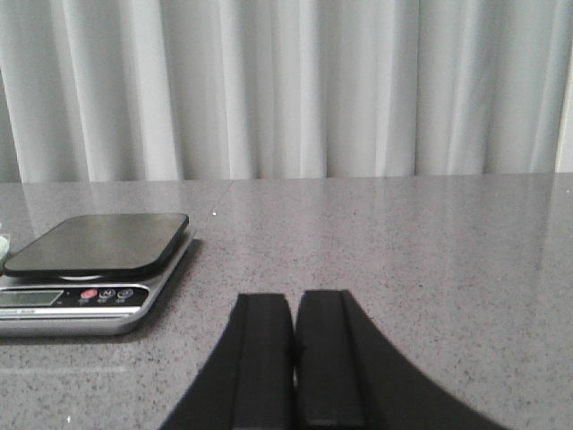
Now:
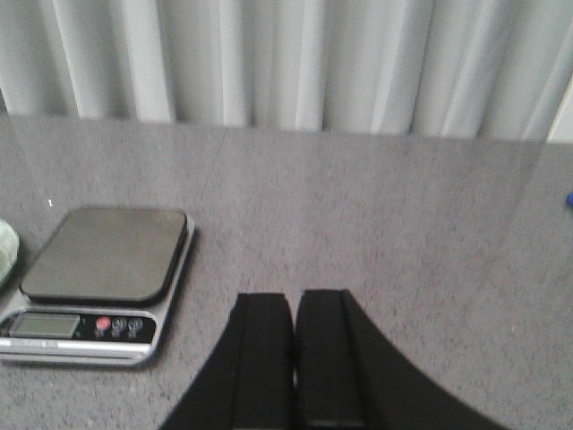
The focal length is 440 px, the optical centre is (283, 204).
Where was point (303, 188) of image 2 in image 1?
[310, 210]
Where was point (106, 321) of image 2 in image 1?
[93, 292]
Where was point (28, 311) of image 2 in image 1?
[8, 289]
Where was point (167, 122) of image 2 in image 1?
[175, 180]
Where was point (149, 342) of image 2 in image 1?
[140, 305]
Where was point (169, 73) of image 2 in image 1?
[177, 132]
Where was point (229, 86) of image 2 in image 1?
[234, 139]
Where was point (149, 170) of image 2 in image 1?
[154, 207]
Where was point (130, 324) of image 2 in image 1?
[119, 293]
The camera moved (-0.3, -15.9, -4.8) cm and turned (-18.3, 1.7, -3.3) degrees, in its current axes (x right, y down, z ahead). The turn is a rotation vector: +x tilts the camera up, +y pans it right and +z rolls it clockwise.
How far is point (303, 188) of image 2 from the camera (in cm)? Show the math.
Match in image 1: (310, 210)
Lens distortion: small
Corrected for the turn = (310, 210) rotated by (18.3, -1.7, 3.3) degrees = (302, 67)
Disparity in y = 67 - 188 = -121 px
Pixels from centre = 67 - 204 = -137 px
Depth = (focal length * move down - pixels from centre * move ahead) / disparity = (440 * (-15.9) - (-137) * (-4.8)) / (-121) = (-6996 - 657.6) / (-121) = -7653.6 / (-121) = 63.3 cm
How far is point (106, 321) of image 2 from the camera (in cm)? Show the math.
Match in image 1: (93, 292)
Lens distortion: small
Corrected for the turn = (93, 292) rotated by (18.3, -1.7, 3.3) degrees = (78, 139)
Disparity in y = 139 - 321 = -182 px
Pixels from centre = 139 - 204 = -65 px
Depth = (focal length * move down - pixels from centre * move ahead) / disparity = (440 * (-15.9) - (-65) * (-4.8)) / (-182) = (-6996 - 312) / (-182) = -7308 / (-182) = 40.2 cm
